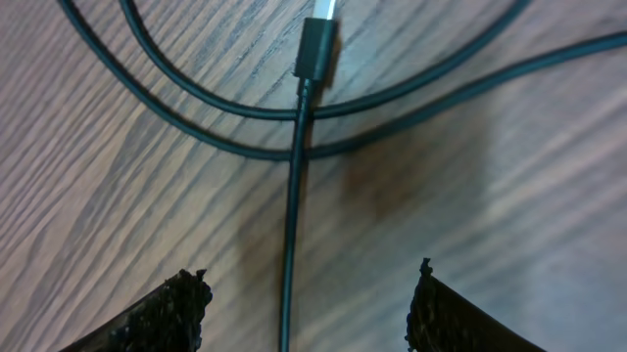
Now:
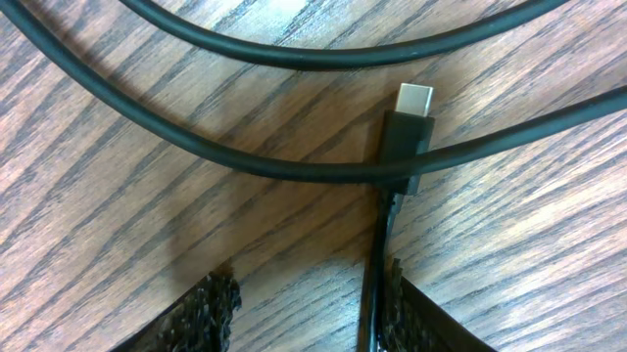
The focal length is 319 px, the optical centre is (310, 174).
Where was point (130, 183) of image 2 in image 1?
[208, 212]
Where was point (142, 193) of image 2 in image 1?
[215, 218]
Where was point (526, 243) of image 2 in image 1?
[489, 232]
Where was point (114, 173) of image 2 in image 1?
[197, 207]
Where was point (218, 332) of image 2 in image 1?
on the gripper
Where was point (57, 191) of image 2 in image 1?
[165, 221]
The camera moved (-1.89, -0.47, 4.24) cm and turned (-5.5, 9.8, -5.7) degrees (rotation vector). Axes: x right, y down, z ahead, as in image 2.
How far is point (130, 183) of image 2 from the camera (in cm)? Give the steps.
Match in image 1: (208, 212)
Lens distortion: small
With the camera's turn undone = (208, 212) rotated by (5.5, -9.8, 5.7) degrees = (143, 169)
Shift in y = 169 - 183 = -14 px
Pixels from centre = 169 - 174 = -5 px
Depth = (focal length * move down - pixels from centre * move ahead) / shift = (319 * (-0.47) - (-5) * 4.24) / (-14) = (-149.93 - (-21.2)) / (-14) = -128.73 / (-14) = 9.2 cm
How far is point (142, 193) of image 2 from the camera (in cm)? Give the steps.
Match in image 1: (215, 218)
Lens distortion: small
With the camera's turn undone = (215, 218) rotated by (5.5, -9.8, 5.7) degrees = (150, 176)
Shift in y = 176 - 193 = -17 px
Pixels from centre = 176 - 174 = 2 px
Depth = (focal length * move down - pixels from centre * move ahead) / shift = (319 * (-0.47) - 2 * 4.24) / (-17) = (-149.93 - 8.48) / (-17) = -158.41 / (-17) = 9.3 cm
